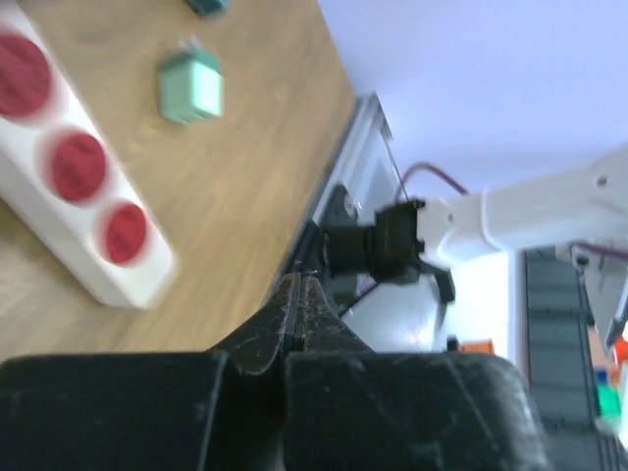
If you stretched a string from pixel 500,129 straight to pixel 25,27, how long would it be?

65.4 cm

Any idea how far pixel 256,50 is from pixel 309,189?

16.5 cm

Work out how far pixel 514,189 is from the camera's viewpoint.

31.6 cm

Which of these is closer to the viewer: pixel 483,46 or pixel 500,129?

Pixel 483,46

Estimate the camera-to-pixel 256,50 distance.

39.8 cm

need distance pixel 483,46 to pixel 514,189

33.7 cm

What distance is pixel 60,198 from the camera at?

17.6 cm

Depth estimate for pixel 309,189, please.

47.4 cm

